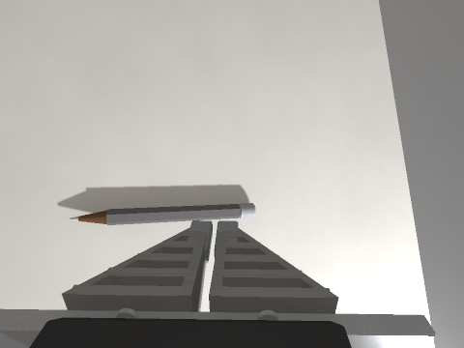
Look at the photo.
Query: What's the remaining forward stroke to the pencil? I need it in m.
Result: 0.058 metres
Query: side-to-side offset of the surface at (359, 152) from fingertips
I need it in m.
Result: Right: 0.105 metres
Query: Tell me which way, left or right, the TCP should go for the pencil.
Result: Left
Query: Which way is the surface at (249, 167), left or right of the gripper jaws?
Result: Right
